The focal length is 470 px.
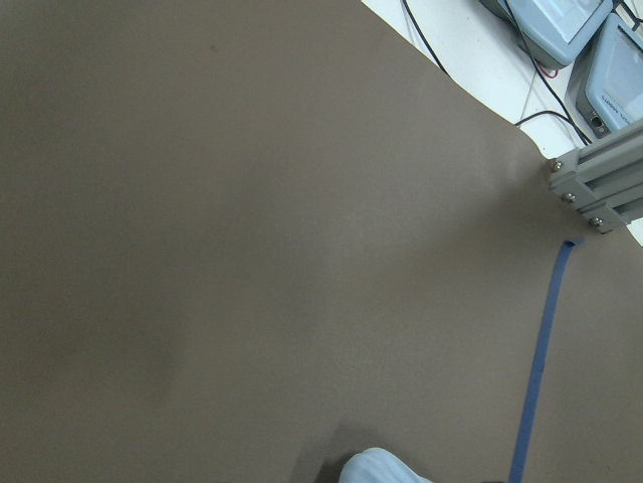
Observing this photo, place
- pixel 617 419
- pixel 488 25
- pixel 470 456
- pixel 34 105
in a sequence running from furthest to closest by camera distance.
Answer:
pixel 488 25 > pixel 617 419 > pixel 470 456 > pixel 34 105

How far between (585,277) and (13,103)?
380 mm

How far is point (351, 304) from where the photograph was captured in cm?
25.7

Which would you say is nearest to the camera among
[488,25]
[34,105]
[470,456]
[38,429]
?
[38,429]

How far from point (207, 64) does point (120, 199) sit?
0.312ft

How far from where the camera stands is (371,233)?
27.7cm

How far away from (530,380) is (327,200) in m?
0.176

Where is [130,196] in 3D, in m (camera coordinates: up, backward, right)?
(0.022, -0.221, -0.091)

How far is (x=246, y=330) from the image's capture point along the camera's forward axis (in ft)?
0.744

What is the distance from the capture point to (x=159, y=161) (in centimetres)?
23.2

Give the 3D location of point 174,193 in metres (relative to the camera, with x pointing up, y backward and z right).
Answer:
(0.025, -0.231, -0.073)

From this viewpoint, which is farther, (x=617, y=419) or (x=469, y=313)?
(x=617, y=419)

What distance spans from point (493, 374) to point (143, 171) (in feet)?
0.762

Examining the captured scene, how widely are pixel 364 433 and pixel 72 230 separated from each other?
169 mm

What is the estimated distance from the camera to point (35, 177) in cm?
20.4

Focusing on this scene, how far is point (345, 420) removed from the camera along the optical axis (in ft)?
0.773

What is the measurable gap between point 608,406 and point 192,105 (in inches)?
13.28

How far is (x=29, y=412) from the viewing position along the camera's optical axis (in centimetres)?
17.9

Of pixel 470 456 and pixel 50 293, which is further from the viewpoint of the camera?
pixel 470 456

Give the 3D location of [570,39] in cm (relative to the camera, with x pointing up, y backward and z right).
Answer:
(26.6, -60.6, 32.3)

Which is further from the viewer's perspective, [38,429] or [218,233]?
[218,233]

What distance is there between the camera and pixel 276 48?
0.940 feet

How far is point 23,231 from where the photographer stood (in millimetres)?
196
